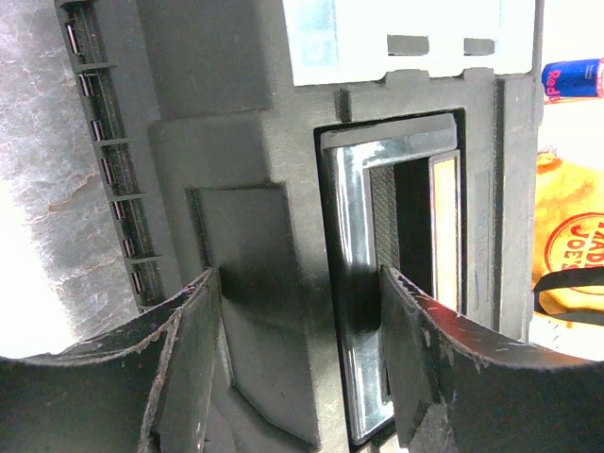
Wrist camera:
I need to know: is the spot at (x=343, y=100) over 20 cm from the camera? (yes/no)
No.
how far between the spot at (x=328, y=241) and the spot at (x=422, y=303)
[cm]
3.7 cm.
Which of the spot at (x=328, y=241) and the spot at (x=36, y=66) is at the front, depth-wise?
The spot at (x=328, y=241).
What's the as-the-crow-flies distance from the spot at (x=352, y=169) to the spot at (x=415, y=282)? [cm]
6.7 cm.
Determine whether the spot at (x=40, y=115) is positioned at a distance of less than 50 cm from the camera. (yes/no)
Yes.
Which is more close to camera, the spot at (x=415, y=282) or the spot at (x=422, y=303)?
The spot at (x=422, y=303).
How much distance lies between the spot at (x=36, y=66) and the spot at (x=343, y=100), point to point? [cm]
22.0 cm.
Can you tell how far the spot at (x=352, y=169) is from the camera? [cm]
12.3 cm.
